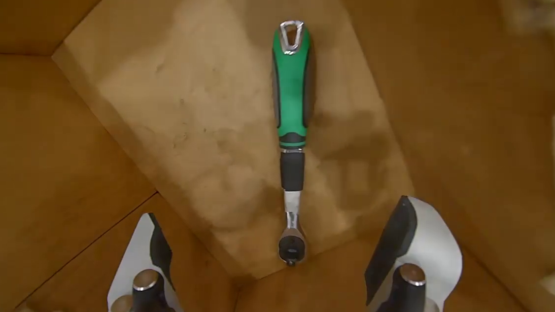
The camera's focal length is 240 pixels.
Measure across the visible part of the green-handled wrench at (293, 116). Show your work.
Real span ~ 19.6 cm
Endpoints: (293, 20), (293, 264)
Span in pixels = 264 - 20 = 244 px
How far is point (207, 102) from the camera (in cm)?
19.6
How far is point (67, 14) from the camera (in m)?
0.15
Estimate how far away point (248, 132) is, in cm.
20.6
